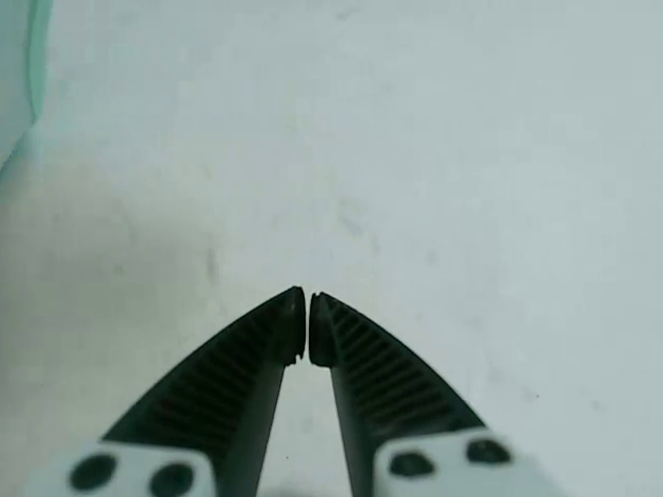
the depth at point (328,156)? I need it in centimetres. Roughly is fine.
24 centimetres
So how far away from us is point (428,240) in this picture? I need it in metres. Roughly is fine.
0.23 metres
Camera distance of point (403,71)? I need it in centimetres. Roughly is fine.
26 centimetres
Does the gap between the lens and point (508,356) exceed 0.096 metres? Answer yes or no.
Yes
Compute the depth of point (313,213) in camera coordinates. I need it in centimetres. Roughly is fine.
24 centimetres
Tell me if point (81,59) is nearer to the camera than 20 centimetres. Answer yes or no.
No
